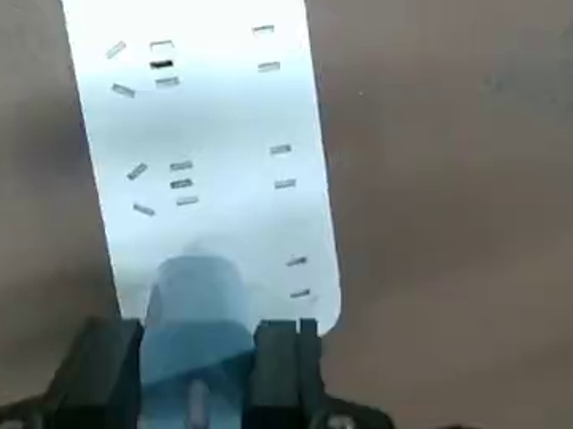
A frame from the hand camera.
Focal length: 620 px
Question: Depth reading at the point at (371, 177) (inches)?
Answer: 9.8 in

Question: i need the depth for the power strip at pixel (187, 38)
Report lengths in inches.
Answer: 7.9 in

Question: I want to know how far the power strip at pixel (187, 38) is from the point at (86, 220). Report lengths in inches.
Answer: 3.1 in

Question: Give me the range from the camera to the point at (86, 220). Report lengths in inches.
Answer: 9.0 in

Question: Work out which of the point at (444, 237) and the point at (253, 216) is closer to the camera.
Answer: the point at (253, 216)

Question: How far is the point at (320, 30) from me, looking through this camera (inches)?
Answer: 9.1 in

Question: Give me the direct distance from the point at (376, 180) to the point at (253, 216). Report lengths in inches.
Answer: 2.3 in

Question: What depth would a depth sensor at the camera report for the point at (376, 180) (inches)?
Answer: 9.8 in

